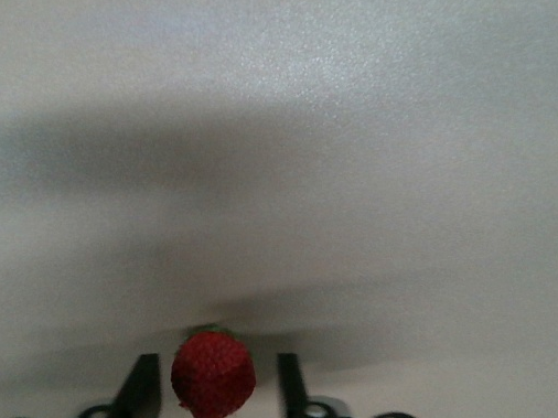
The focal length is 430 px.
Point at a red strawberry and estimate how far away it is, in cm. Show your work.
Position in the image: (214, 381)
Endpoints: (181, 405), (242, 344)
Span in pixels = √((242 − 181)² + (405 − 344)²) = 86 px
True span ≈ 2.9 cm
Depth = focal length × true span ÷ span in pixels = 430 × 2.9 ÷ 86 = 14.5 cm
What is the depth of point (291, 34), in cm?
14.0
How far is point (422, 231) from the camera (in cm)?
15.9
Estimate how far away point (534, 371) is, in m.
0.175
